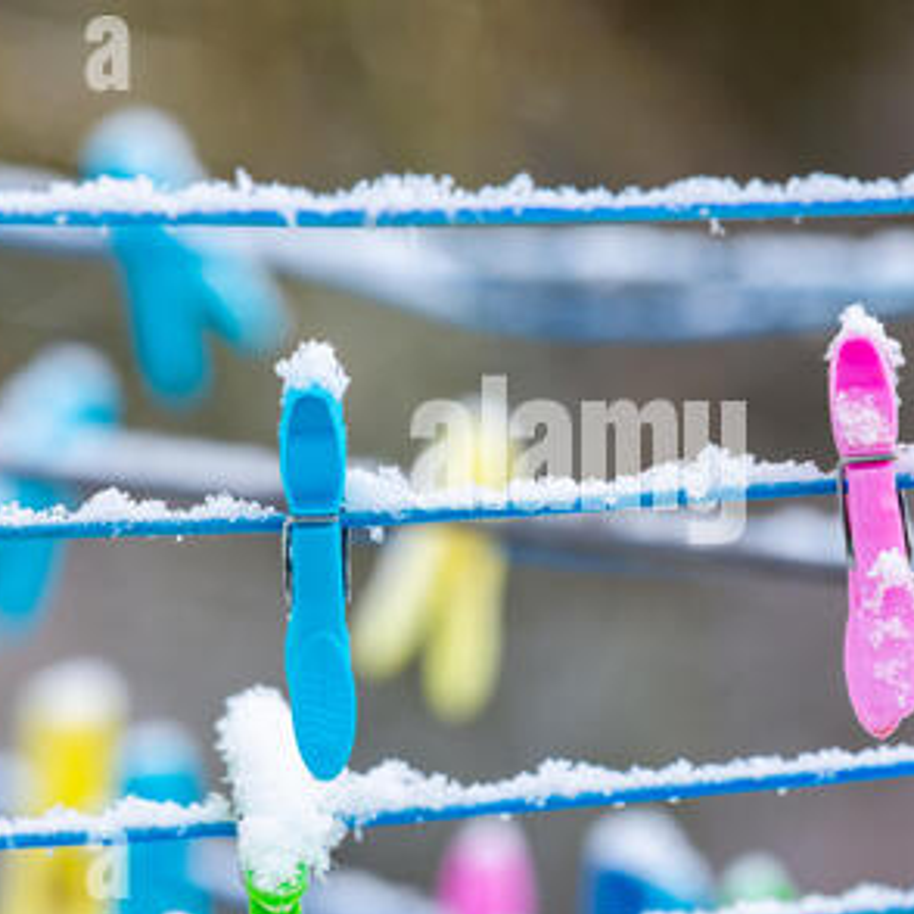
**Question:** Check whether the distance from the camera to the surface at (300,564) is below 1m. Yes or no?
**Answer:** yes

**Question:** the camera and the plastic clothespin at (315,558) more than 0.7m apart? Yes or no?
**Answer:** no

**Question:** depth from camera for the surface at (256,831)
[meters] A rough figure will do. Just the number.
**Answer:** 0.52

**Question:** please estimate depth for the surface at (903,470)
[meters] A rough figure will do. Just the number.
**Answer:** 0.51

**Question:** Need depth of the surface at (144,514) from the camera. [meters] A rough figure will do. Just the number.
**Answer:** 0.50

